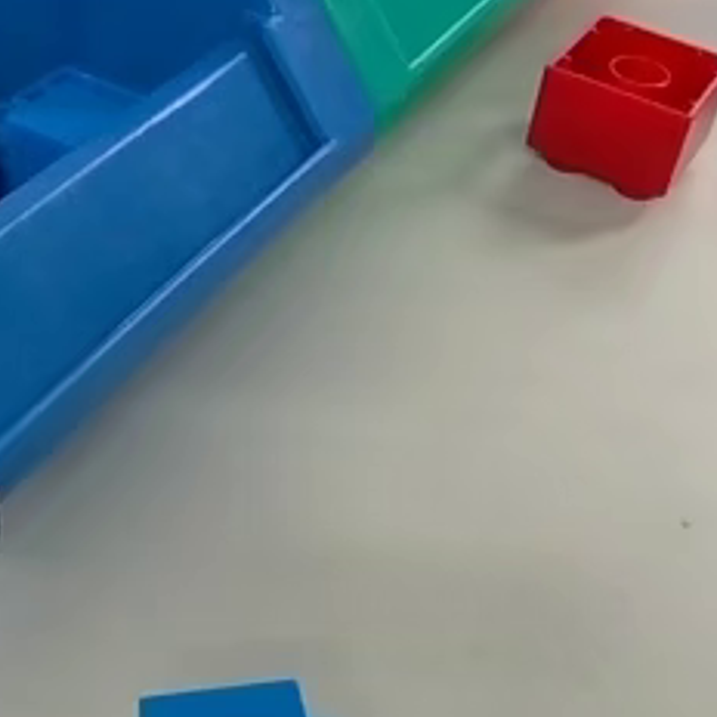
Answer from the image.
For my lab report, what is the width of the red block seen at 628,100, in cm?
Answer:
3.4 centimeters
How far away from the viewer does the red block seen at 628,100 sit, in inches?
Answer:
9.5 inches
